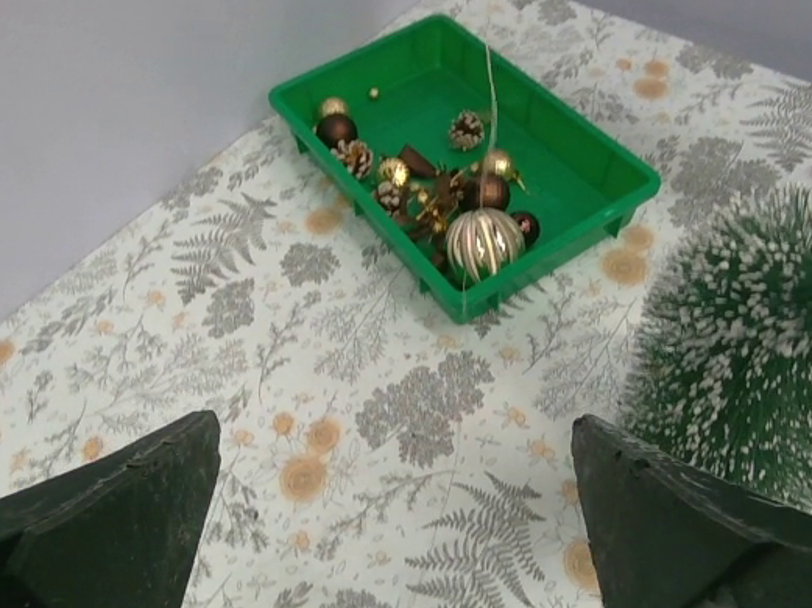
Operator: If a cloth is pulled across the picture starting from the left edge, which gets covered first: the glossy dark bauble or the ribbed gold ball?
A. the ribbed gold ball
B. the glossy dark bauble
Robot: B. the glossy dark bauble
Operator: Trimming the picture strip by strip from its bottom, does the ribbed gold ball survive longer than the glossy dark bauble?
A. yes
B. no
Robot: B. no
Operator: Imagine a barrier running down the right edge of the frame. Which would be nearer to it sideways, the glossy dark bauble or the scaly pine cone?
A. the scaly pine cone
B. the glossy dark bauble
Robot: A. the scaly pine cone
